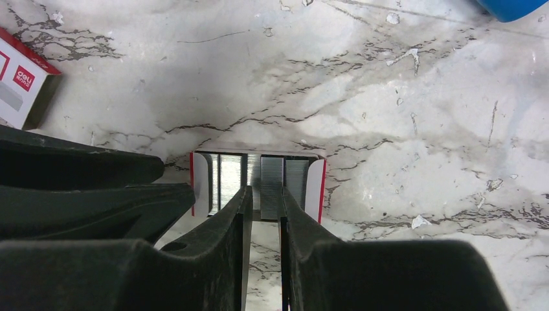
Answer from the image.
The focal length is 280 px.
distance camera to the point at (213, 49) = 144 millimetres
distance from camera to the grey staple strips at pixel (228, 176) = 154 millimetres
distance between the point at (213, 49) and the grey staple strips at pixel (228, 176) = 67 millimetres
which nearer the point at (450, 82) or the point at (266, 250) = the point at (450, 82)
camera depth of the point at (74, 39) = 149 millimetres
